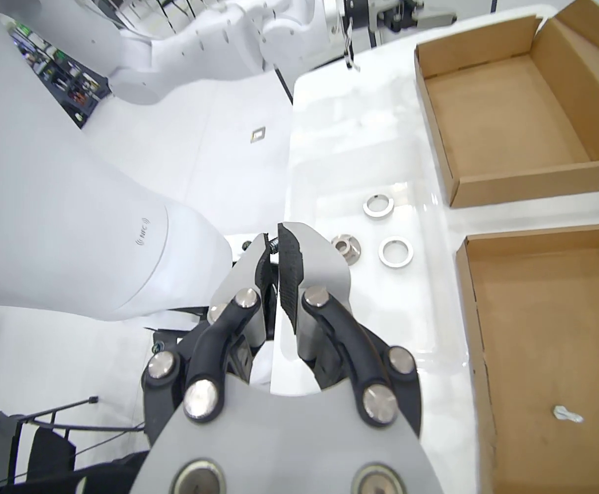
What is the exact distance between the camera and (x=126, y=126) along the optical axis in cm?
277.2

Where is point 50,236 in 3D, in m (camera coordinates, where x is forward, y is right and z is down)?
(0.222, -0.254, -0.010)

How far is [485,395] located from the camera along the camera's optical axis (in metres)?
0.244

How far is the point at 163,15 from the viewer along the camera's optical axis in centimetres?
297.7

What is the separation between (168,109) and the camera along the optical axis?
8.139 ft

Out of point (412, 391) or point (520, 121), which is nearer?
point (412, 391)

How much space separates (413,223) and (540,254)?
166 millimetres

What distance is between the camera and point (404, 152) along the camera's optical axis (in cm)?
42.8

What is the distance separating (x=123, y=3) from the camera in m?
3.030

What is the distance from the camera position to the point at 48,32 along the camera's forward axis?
269 mm

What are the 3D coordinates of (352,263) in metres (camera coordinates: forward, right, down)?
(0.393, 0.082, 0.028)

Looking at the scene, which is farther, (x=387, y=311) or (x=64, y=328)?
(x=64, y=328)

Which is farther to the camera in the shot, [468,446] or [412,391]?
[468,446]

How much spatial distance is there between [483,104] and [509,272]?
303mm

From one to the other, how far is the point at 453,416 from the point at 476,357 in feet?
0.262

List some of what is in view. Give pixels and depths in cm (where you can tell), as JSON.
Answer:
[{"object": "small threaded screw", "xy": [272, 243]}, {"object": "rings", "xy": [377, 205]}, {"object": "nut", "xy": [347, 248], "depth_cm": 38.4}]

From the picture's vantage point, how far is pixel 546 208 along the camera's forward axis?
1.028 feet

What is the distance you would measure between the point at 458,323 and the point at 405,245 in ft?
0.415
